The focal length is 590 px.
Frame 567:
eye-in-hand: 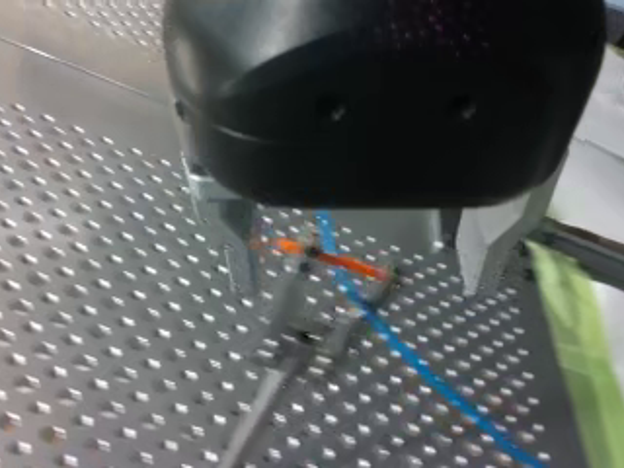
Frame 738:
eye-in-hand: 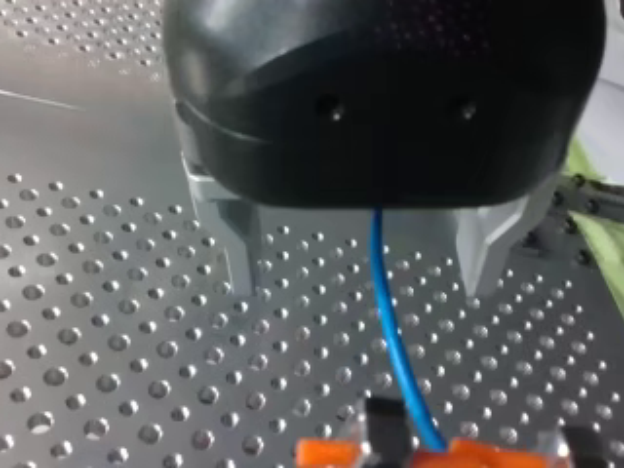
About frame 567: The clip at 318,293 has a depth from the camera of 0.387 m.
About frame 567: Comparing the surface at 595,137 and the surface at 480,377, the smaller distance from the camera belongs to the surface at 480,377.
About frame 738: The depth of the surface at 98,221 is 0.299 m.
